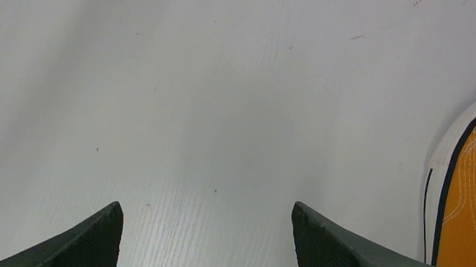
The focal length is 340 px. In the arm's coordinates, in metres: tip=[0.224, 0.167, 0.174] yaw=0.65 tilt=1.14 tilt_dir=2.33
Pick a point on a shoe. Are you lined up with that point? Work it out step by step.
Shoe: pixel (458, 178)
Going straight down, the gripper lands at: (248, 231)
Error right in the picture ≈ 0.161 m
Error up in the picture ≈ 0.033 m
Picture right, in the arm's axes = (cos(yaw), sin(yaw)) = (cos(0.65), sin(0.65)) = (0.796, 0.605)
Picture up, in the arm's axes = (-sin(yaw), cos(yaw)) = (-0.605, 0.796)
Move = error right * picture right + error up * picture up = 0.161 * (0.796, 0.605) + 0.033 * (-0.605, 0.796) = (0.108, 0.124) m
New position = tip + move = (0.224, 0.167) + (0.108, 0.124) = (0.332, 0.291) m
Distance to move = sqrt(0.108^2 + 0.124^2) = 0.164 m
Lined up (within 0.02 m)? 0.164 >= 0.02, so no
